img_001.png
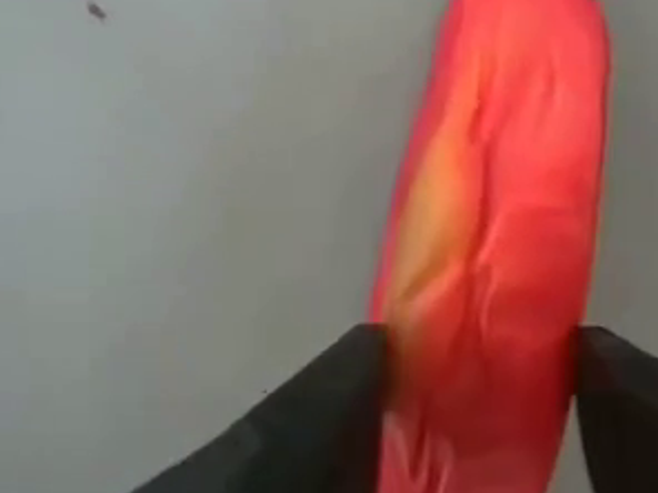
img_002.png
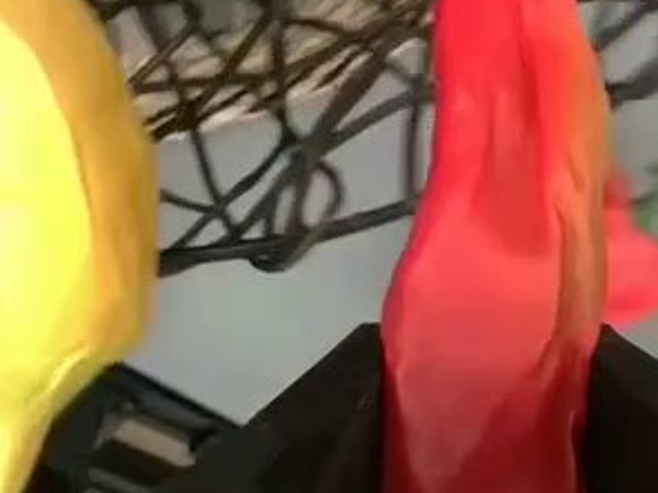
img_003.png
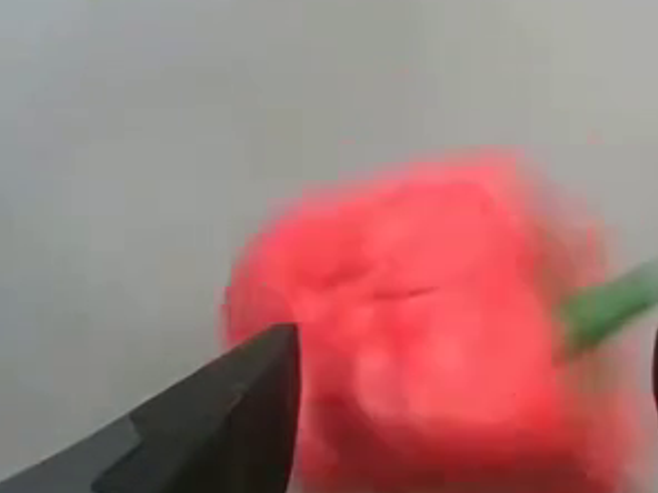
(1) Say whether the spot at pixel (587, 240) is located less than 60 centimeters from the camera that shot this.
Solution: Yep.
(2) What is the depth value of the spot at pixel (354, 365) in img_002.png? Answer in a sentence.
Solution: The spot at pixel (354, 365) in img_002.png appears at a camera distance of 9.0 centimeters.
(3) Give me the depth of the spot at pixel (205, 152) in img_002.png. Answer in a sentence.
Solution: From where the picture was taken, the spot at pixel (205, 152) in img_002.png is about 26.5 centimeters away.
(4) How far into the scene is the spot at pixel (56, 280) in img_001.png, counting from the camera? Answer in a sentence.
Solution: The spot at pixel (56, 280) in img_001.png appears at a camera distance of 13.7 centimeters.
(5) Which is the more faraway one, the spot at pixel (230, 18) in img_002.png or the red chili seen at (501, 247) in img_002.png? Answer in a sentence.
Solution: Given the spot at pixel (230, 18) in img_002.png and the red chili seen at (501, 247) in img_002.png, the farther one from the lens is the spot at pixel (230, 18) in img_002.png.
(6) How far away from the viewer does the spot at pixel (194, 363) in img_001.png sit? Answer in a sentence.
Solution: The spot at pixel (194, 363) in img_001.png has a depth from the camera of 13.9 centimeters.
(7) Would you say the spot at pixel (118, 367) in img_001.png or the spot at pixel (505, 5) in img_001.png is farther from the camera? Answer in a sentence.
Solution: Of the spot at pixel (118, 367) in img_001.png and the spot at pixel (505, 5) in img_001.png, the more remote from the camera is the spot at pixel (118, 367) in img_001.png.
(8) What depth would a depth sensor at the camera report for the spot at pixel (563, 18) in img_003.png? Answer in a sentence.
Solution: Measured from the camera, the spot at pixel (563, 18) in img_003.png is 31.3 centimeters away.
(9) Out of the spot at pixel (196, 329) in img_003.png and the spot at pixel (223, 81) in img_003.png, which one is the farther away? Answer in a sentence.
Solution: Out of the spot at pixel (196, 329) in img_003.png and the spot at pixel (223, 81) in img_003.png, the one further from the camera is the spot at pixel (223, 81) in img_003.png.
